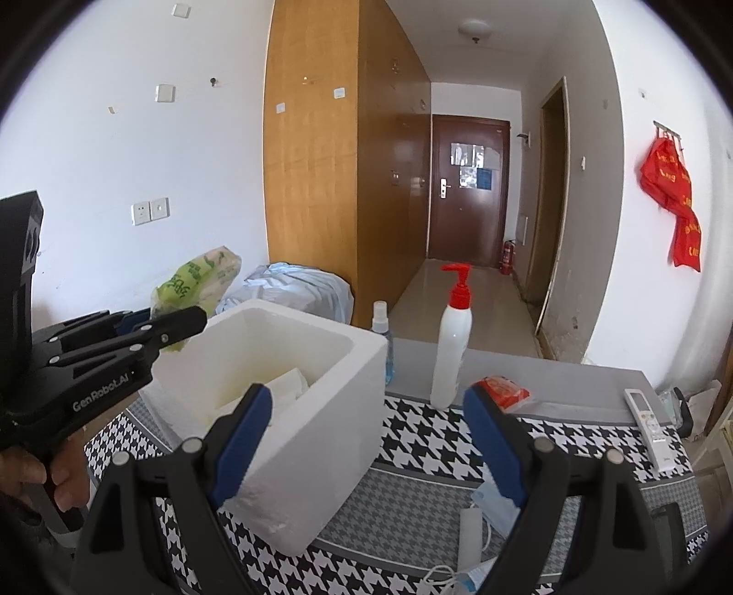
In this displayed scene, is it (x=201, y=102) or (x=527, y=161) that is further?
(x=527, y=161)

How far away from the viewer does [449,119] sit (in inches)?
114.57

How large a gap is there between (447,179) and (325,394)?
3.738 m

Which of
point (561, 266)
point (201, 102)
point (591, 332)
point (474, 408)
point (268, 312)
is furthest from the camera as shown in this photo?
point (561, 266)

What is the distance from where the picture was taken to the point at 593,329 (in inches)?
40.76

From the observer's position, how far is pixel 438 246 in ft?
12.120

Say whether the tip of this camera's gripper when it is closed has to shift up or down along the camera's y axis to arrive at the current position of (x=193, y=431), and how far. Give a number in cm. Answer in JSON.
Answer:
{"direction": "down", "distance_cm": 3.5}

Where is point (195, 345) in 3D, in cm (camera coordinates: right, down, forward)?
(-16.7, 3.4, 23.7)

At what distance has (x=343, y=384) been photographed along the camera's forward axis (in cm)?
18.4

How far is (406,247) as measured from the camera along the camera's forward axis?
99.35 inches

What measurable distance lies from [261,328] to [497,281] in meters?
3.254

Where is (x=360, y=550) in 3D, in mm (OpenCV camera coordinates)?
(-6, 224, 192)

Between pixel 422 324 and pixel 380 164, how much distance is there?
1.212m

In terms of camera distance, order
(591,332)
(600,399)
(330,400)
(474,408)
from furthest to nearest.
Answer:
1. (591,332)
2. (600,399)
3. (330,400)
4. (474,408)

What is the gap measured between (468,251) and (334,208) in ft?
8.885

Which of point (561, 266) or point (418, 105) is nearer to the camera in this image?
point (561, 266)

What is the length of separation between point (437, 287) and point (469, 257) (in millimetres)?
1117

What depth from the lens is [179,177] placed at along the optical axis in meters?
0.916

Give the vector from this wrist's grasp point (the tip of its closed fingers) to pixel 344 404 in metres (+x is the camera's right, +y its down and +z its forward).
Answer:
(-0.016, 0.028, 0.059)

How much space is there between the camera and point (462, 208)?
11.061ft

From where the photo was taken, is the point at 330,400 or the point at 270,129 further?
the point at 270,129

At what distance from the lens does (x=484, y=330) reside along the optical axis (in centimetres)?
204.4

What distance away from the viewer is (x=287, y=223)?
1.502m

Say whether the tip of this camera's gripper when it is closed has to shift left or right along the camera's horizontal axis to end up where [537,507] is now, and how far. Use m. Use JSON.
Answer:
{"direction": "right", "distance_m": 0.041}

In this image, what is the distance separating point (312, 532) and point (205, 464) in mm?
199

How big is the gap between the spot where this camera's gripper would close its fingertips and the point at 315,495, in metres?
0.124

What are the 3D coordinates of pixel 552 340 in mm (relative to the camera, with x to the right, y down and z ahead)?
(1265, 196, 1610)
